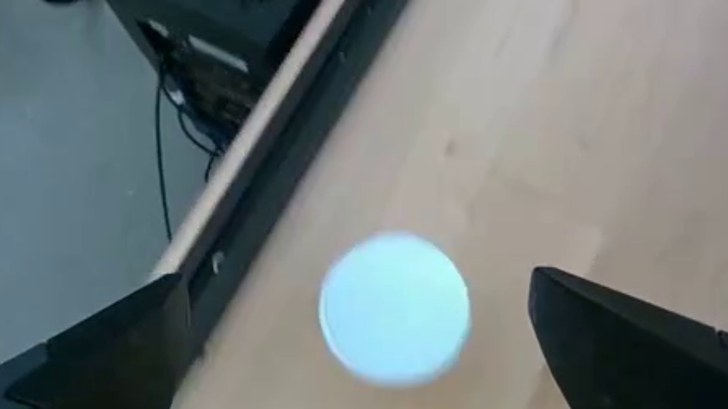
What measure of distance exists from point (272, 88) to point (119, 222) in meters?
0.867

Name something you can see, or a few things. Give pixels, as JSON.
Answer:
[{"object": "white round-capped pill bottle", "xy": [396, 308]}]

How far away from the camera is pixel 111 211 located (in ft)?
3.145

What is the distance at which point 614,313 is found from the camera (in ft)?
0.282

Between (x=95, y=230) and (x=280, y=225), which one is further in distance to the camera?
(x=95, y=230)

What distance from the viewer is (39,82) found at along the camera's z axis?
1005 mm

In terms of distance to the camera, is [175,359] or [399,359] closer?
[175,359]

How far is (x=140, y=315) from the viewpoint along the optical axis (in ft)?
0.268

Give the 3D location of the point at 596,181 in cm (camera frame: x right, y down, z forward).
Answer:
(8.9, -0.9, 21.2)

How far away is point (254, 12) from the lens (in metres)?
0.506

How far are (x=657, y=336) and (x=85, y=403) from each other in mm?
77

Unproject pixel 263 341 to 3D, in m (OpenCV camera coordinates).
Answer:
(-0.037, 0.050, 0.191)

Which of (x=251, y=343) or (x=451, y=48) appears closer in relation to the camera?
(x=251, y=343)

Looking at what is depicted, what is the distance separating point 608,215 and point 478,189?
0.163ft

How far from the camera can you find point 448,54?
22.0 cm

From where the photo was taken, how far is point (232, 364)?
188mm

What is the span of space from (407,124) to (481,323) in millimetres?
80

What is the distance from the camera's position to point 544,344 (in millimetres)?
106
